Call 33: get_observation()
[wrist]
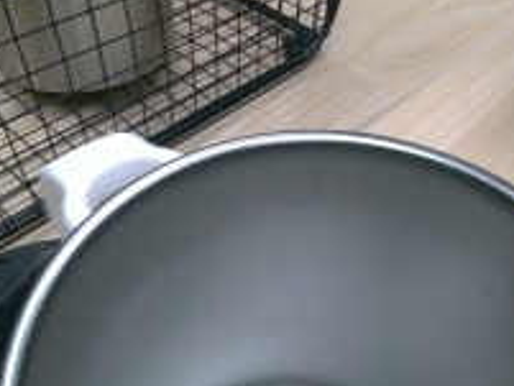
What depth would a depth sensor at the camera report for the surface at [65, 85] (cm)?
25.0 cm
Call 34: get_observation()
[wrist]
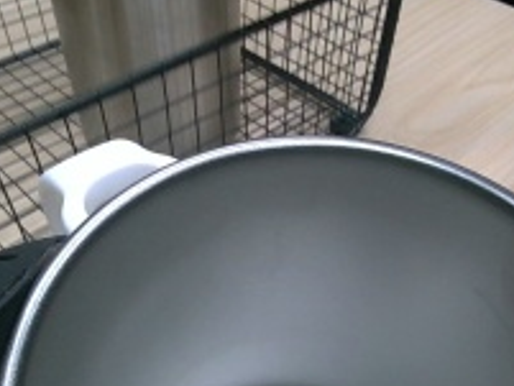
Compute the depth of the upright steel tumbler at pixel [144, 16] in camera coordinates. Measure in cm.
23.1 cm
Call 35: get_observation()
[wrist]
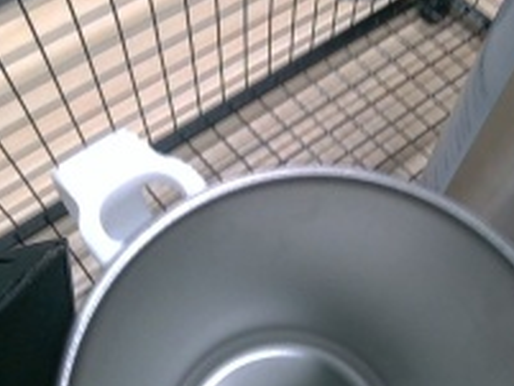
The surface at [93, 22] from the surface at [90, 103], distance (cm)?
5.1 cm
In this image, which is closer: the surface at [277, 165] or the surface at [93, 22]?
the surface at [277, 165]
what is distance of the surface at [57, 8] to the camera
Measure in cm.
28.8 cm
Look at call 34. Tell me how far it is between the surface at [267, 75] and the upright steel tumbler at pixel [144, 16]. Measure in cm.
15.4 cm
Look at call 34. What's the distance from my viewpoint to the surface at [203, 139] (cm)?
29.3 cm
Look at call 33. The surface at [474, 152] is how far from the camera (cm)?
25.3 cm
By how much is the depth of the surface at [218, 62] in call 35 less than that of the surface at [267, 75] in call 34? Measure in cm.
10.8 cm
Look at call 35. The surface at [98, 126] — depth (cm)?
25.1 cm
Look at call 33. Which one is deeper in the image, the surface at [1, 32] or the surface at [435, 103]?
the surface at [435, 103]
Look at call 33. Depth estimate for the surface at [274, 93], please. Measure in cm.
27.8 cm
